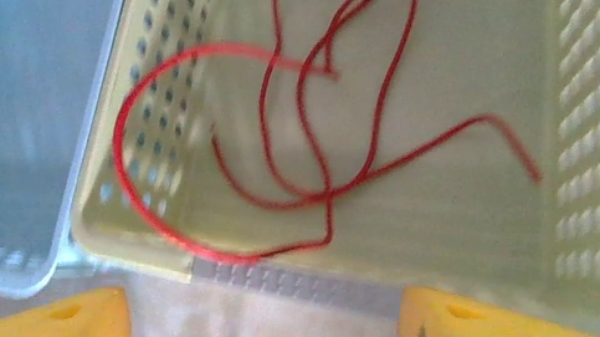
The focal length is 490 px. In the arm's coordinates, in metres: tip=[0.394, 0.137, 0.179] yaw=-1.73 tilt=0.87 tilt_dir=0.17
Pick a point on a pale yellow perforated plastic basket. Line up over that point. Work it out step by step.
Pale yellow perforated plastic basket: at (596, 73)
Where the gripper would land: (349, 311)
Offset right in the picture ≈ 0.095 m
Offset up in the picture ≈ 0.082 m
Picture right, in the arm's axes = (cos(yaw), sin(yaw)) = (cos(-1.73), sin(-1.73)) = (-0.159, -0.987)
Picture up, in the arm's axes = (-sin(yaw), cos(yaw)) = (0.987, -0.159)
Move = offset right × picture right + offset up × picture up = 0.095 × (-0.159, -0.987) + 0.082 × (0.987, -0.159) = (0.066, -0.107) m
Goal = tip + move = (0.394, 0.137) + (0.066, -0.107) = (0.460, 0.030) m
Length of the move = √(0.066² + (-0.107)²) = 0.126 m
Already lined up (within 0.02 m)? 0.126 ≥ 0.02, so no
